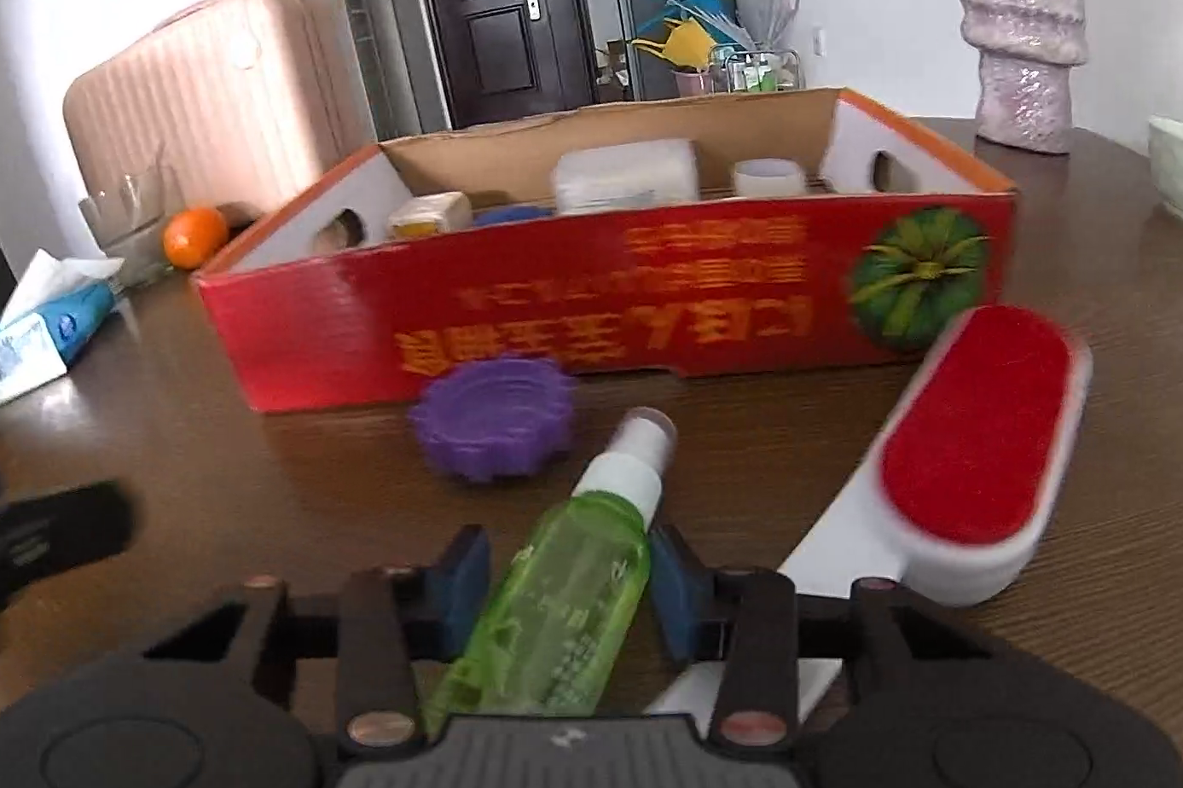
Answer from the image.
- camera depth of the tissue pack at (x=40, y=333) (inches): 13.7
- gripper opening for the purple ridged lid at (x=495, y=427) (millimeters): 53
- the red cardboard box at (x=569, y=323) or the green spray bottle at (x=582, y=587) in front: green spray bottle
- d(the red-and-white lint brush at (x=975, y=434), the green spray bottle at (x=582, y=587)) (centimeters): 11.5
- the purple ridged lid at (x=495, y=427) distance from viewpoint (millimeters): 198
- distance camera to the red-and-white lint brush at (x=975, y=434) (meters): 0.147
